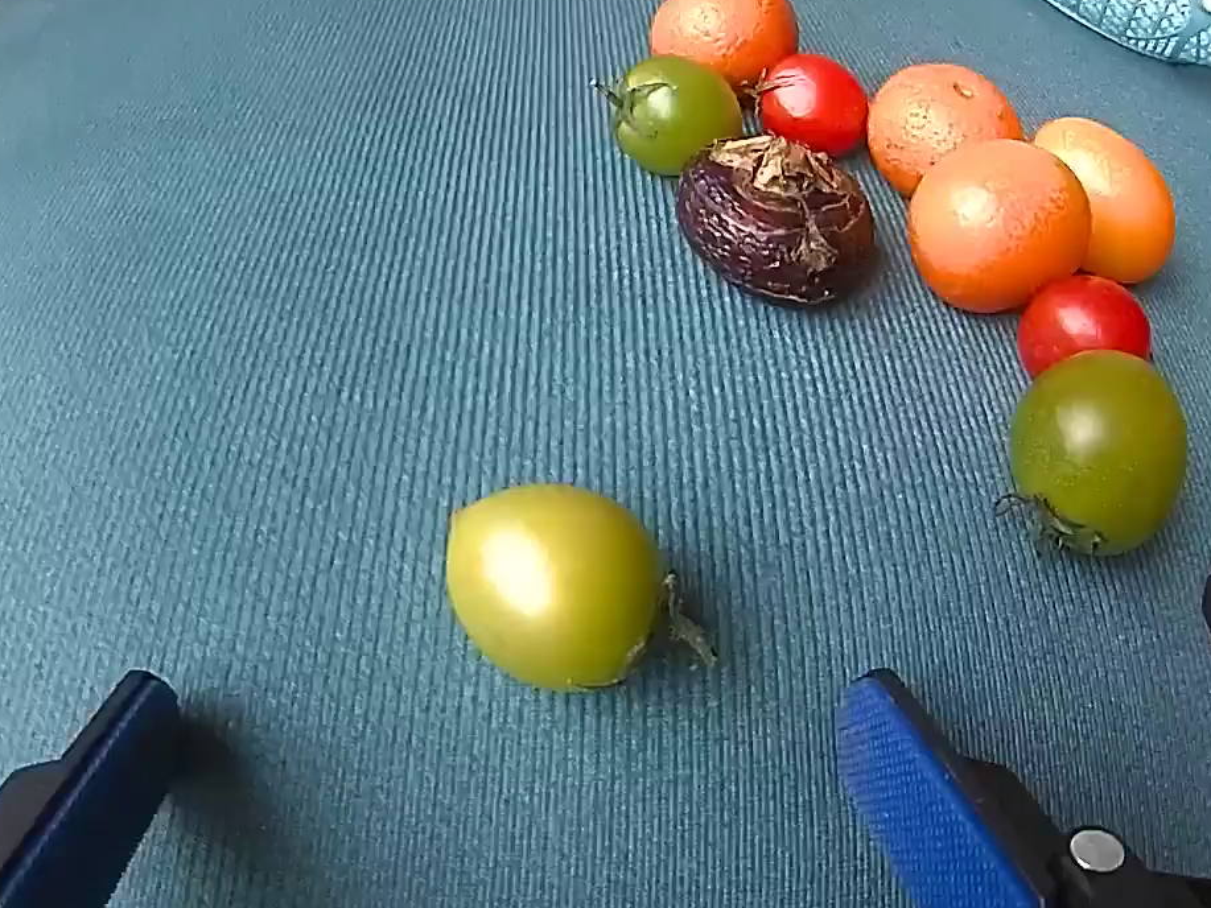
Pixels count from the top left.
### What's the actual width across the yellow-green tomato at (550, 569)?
About 0.028 meters, judging by the image.

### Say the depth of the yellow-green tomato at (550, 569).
About 0.100 meters.

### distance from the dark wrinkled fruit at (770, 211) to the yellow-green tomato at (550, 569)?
Estimated: 0.086 meters.

